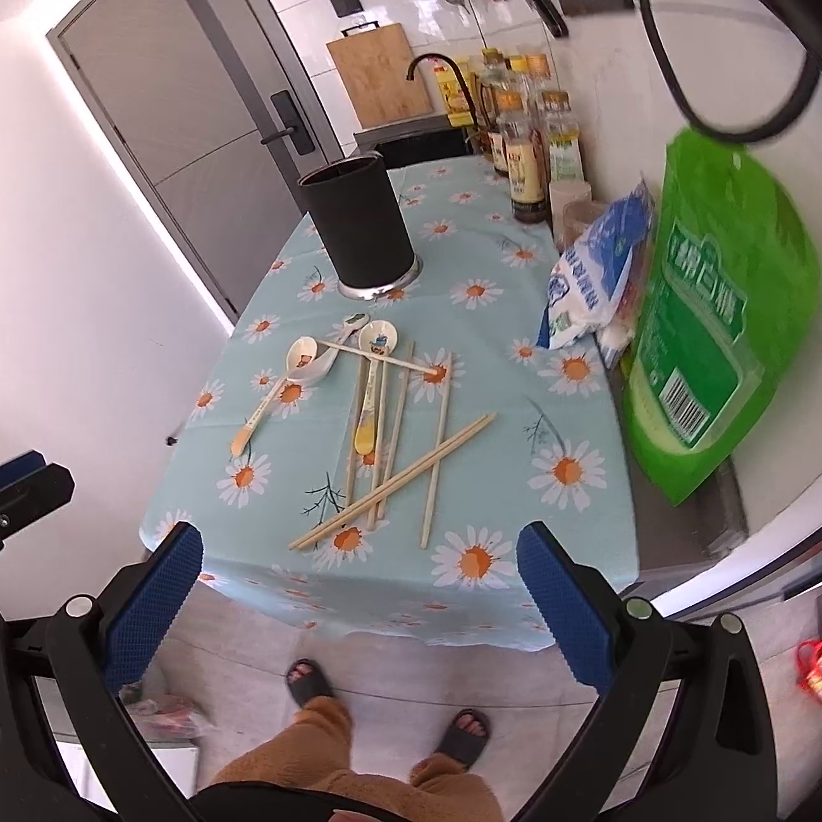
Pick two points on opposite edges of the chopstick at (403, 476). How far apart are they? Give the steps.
Real size ≈ 20.0 cm
Edges: (295, 549), (496, 415)
Apparent size = √((496 - 295)² + (549 - 415)²) = 242 px
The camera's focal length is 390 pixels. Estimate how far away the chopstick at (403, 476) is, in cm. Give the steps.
Distance = focal length · real size / apparent size = 390 · 20.0 / 242 = 32.2 cm
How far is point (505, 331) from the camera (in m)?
0.37
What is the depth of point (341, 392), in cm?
39.5
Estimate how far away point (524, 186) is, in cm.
43.1
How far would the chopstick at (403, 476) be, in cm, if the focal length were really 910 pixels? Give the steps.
Distance = focal length · real size / apparent size = 910 · 20.0 / 242 = 75.2 cm
